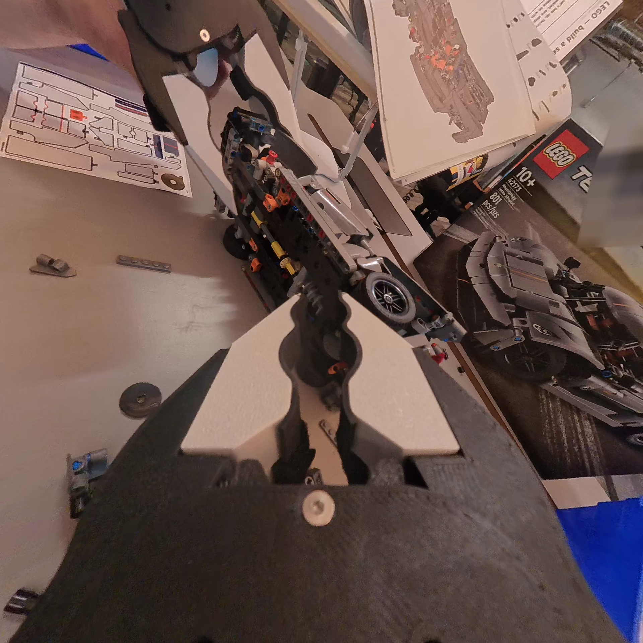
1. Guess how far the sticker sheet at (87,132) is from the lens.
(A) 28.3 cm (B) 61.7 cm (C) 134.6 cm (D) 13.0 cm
(A) 28.3 cm
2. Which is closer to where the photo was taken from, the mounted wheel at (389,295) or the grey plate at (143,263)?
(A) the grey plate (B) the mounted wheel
(B) the mounted wheel
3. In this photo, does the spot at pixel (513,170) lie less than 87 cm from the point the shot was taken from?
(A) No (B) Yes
(B) Yes
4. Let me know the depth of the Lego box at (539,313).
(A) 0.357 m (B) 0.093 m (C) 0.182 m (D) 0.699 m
(A) 0.357 m
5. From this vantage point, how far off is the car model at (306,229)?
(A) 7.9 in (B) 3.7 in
(A) 7.9 in
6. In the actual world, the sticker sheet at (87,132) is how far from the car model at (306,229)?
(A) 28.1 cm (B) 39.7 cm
(A) 28.1 cm
